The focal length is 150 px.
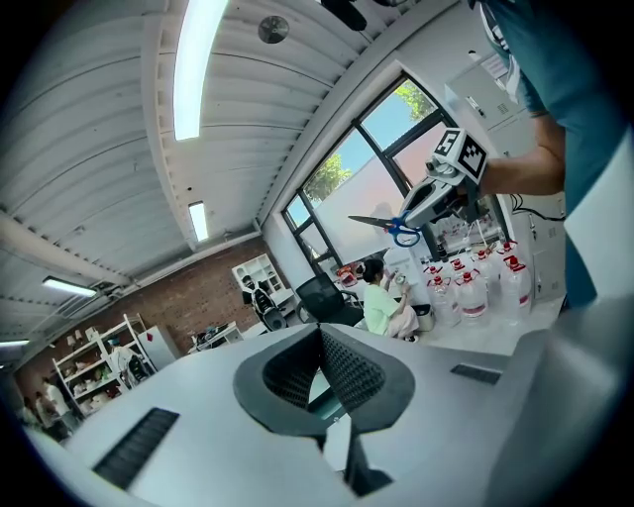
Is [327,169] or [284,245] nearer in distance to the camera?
[327,169]

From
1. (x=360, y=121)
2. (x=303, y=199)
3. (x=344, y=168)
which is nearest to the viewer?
(x=360, y=121)

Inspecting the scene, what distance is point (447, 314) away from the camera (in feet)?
4.217

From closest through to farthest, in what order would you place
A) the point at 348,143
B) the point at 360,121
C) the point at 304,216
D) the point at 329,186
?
the point at 360,121
the point at 348,143
the point at 329,186
the point at 304,216

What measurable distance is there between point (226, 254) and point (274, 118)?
3.826 m

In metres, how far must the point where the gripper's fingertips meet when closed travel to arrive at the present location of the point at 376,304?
1.466

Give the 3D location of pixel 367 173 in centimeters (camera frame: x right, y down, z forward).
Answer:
(79.2, -129.6, 228.3)

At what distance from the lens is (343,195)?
9.113ft

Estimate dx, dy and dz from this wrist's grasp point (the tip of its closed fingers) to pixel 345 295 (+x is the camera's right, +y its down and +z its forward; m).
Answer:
(0.439, 0.732, 2.427)

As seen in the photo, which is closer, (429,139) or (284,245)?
(429,139)

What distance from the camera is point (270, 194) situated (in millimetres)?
3491

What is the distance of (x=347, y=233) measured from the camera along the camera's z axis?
3.094 meters

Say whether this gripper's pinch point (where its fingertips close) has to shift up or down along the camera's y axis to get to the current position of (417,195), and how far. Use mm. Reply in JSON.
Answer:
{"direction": "up", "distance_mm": 164}

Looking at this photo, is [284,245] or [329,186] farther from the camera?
[284,245]

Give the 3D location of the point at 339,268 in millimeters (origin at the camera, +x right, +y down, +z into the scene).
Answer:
(465, 427, 3507)

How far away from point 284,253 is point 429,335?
12.879 ft

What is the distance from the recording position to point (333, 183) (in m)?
2.807

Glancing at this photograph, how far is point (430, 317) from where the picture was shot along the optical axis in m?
1.420

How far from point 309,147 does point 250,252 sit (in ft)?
11.631

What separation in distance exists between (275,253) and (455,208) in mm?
4855

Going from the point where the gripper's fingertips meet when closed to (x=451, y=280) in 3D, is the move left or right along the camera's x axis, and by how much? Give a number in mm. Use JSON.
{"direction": "right", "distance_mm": 1371}

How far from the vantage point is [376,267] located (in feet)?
5.564

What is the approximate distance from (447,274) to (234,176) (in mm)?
3463

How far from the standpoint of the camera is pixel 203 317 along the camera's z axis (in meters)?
3.257

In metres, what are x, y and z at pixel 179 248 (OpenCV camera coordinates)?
(-3.652, -0.074, 3.067)

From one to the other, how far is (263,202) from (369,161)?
2.860 m

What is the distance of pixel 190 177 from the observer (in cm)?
167.1
